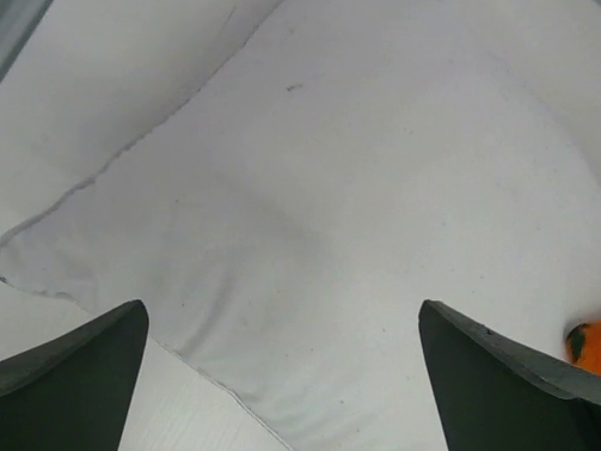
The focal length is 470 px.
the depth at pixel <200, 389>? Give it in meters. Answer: 0.394 meters
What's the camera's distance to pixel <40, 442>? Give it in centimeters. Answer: 8.3 centimeters
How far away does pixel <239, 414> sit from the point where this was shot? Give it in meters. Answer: 0.401 meters
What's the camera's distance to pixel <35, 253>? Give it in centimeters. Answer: 35.7 centimeters
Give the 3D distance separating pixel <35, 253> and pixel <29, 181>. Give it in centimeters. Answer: 5.8 centimeters
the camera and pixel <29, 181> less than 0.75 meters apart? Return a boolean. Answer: true
